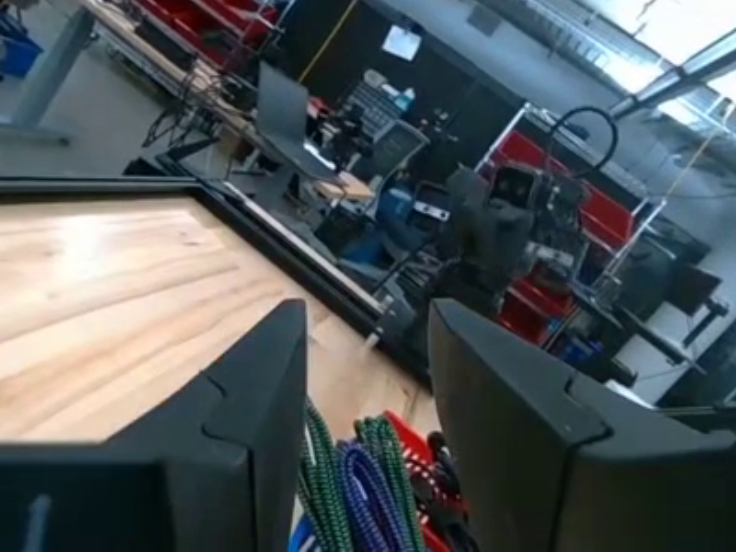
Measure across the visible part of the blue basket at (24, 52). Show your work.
Real span ≈ 30.1 cm
Edges: (17, 22), (20, 77)
Apparent span = √((20 − 17)² + (77 − 22)²) = 55 px
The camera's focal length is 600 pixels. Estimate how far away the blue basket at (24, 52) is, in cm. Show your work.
Distance from the camera = focal length × real span ÷ apparent span = 600 × 30.1 ÷ 55 = 328.4 cm
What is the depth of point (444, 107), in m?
4.348
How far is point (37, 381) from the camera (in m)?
0.351
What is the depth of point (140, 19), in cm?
244.0
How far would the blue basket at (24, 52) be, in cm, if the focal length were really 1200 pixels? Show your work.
Distance from the camera = focal length × real span ÷ apparent span = 1200 × 30.1 ÷ 55 = 656.7 cm
